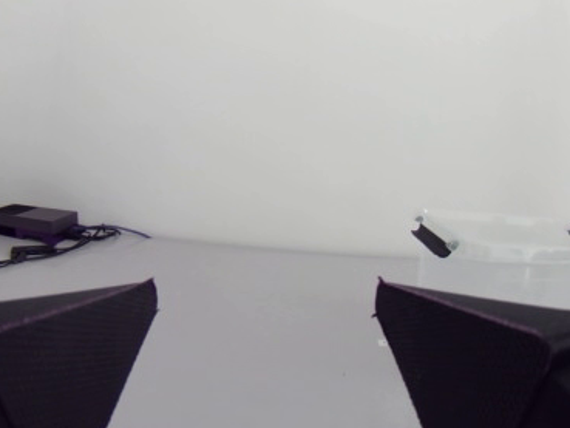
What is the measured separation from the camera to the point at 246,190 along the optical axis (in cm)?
78.8

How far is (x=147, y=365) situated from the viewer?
0.348m

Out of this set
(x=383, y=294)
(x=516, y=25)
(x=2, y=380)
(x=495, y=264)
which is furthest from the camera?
(x=516, y=25)

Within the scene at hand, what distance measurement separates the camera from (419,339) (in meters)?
0.079

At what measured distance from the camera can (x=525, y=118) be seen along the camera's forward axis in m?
0.737

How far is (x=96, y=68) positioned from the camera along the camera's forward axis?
727 mm

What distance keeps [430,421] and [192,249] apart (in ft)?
2.384

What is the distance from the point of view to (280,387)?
344 mm

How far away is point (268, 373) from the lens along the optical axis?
366 mm

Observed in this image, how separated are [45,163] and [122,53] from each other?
0.364 m

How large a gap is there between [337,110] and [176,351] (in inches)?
23.22

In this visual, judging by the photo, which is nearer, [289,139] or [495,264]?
[495,264]

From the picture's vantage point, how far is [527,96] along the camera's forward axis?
72.5 cm

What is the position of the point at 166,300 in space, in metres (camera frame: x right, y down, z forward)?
(-0.183, 0.136, 0.511)

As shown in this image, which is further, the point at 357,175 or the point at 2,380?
the point at 357,175

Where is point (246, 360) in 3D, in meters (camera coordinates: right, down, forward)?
(-0.044, 0.174, 0.387)

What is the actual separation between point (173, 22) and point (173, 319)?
655mm

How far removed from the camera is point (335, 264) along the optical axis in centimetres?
73.3

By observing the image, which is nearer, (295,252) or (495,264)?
(495,264)

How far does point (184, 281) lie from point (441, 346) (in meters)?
0.563

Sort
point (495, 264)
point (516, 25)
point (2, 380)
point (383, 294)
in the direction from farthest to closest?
point (516, 25)
point (495, 264)
point (383, 294)
point (2, 380)

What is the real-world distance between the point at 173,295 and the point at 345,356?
0.282m

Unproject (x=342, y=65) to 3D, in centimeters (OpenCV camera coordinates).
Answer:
(13.1, -32.9, 72.5)
